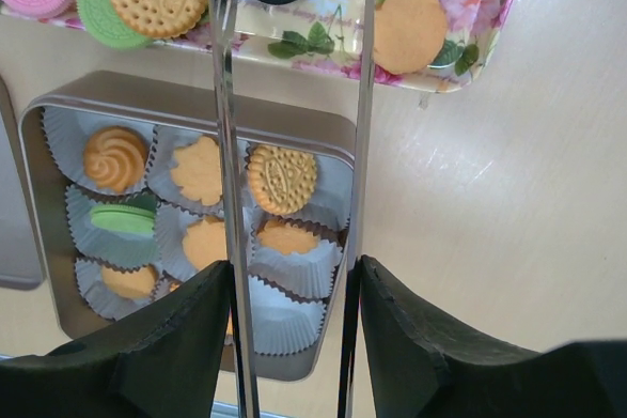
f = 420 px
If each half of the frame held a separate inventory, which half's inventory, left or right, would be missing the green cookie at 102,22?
right

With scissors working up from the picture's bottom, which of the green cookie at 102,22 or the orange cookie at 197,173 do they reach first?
the orange cookie

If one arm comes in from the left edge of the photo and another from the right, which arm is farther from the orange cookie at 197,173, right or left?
right

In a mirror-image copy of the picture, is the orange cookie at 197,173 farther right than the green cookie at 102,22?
no

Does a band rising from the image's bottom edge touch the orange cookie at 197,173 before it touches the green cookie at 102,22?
yes

